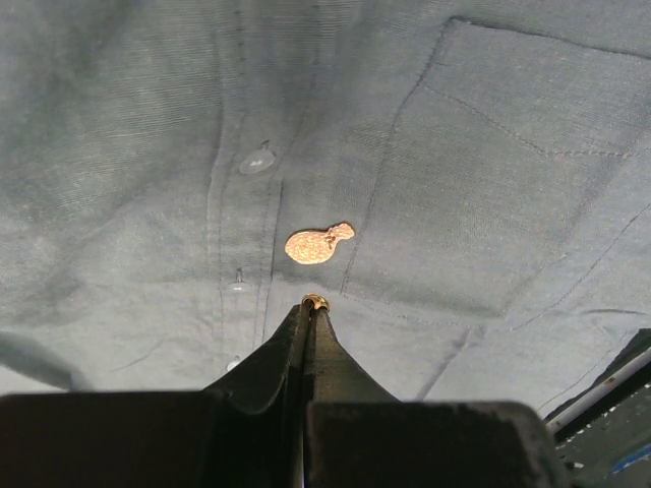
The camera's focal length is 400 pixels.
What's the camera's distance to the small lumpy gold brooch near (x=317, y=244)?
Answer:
Maybe 183 mm.
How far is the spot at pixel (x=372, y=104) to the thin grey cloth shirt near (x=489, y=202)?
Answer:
Roughly 67 mm in a straight line.
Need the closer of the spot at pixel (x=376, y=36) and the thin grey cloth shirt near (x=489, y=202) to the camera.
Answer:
That would be the spot at pixel (x=376, y=36).
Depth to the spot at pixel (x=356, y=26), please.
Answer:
The depth is 98 mm.
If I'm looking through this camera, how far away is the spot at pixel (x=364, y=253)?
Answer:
Roughly 187 mm.
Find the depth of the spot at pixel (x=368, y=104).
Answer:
It's 126 mm away.
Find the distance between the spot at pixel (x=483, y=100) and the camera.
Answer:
132 mm from the camera.
